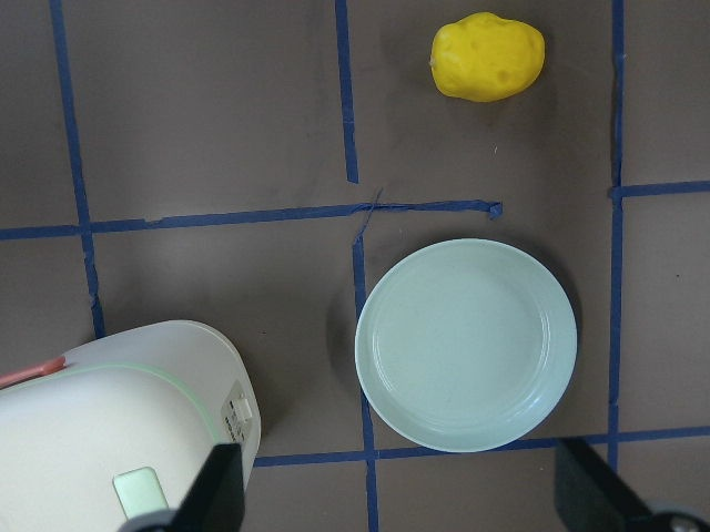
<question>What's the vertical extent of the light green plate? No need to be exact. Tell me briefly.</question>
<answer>It stands 0.02 m high.</answer>
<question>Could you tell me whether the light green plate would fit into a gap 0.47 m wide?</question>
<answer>yep</answer>
